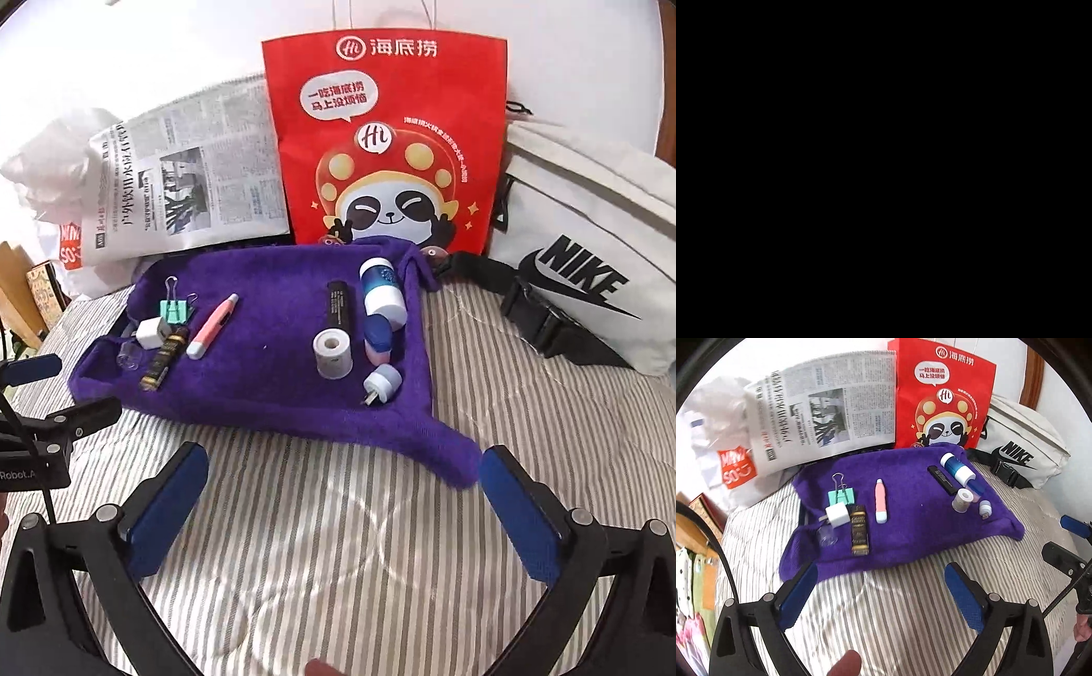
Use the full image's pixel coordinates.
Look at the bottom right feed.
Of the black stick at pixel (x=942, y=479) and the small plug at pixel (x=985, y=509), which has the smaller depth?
The small plug.
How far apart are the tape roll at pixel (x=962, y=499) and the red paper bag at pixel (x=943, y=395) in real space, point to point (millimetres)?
Around 212 mm.
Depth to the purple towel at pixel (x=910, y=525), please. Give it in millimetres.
Around 237 mm.
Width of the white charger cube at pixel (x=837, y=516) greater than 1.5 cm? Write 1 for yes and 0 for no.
1
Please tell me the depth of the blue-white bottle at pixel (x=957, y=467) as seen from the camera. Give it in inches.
Around 10.7 in.
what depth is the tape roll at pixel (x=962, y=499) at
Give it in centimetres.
Around 22.9 cm.
